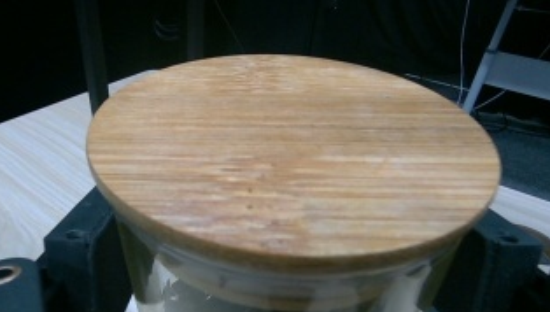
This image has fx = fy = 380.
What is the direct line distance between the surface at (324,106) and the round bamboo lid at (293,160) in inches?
0.8 inches.

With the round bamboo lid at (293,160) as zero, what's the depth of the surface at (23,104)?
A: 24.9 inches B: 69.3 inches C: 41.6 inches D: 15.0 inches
C

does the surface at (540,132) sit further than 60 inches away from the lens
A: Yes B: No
A

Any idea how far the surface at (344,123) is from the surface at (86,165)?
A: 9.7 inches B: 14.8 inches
B

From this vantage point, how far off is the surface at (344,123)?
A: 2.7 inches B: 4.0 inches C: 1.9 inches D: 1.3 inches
A

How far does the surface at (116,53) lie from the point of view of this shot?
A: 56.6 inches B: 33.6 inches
A

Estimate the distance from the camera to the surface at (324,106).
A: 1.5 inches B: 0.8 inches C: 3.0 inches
C

